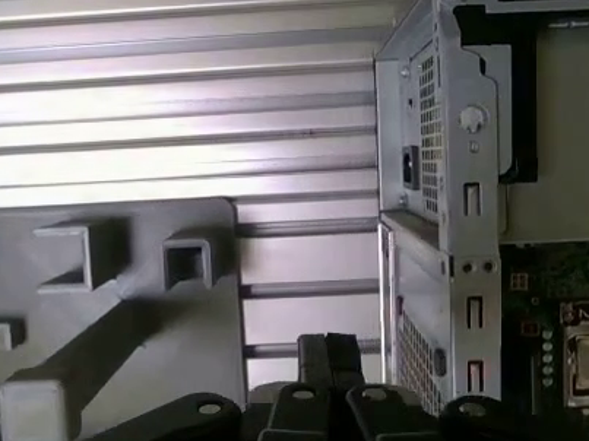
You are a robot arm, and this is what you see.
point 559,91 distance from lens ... 0.203 m
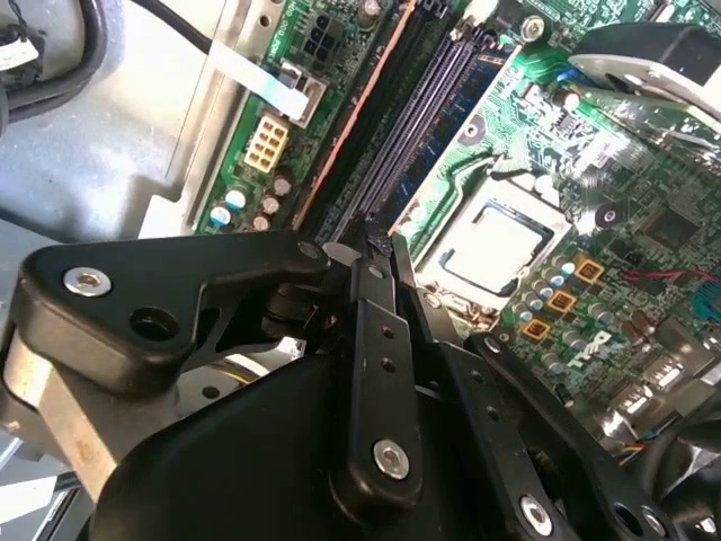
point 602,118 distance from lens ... 0.173 m
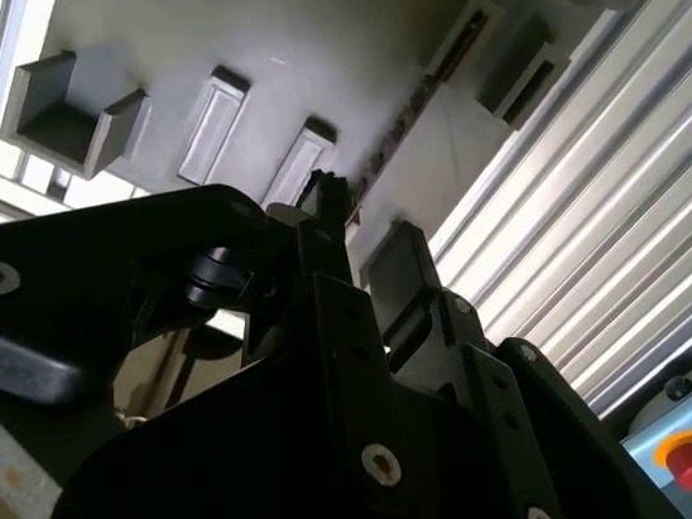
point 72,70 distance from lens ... 0.223 m
